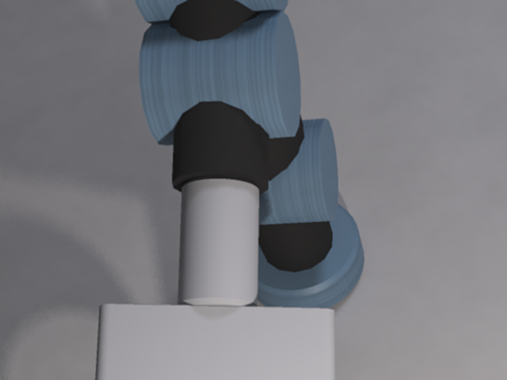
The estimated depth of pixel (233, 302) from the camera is 24 inches.
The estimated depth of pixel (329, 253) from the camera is 34 inches.
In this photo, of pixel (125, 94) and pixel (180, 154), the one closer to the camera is pixel (180, 154).
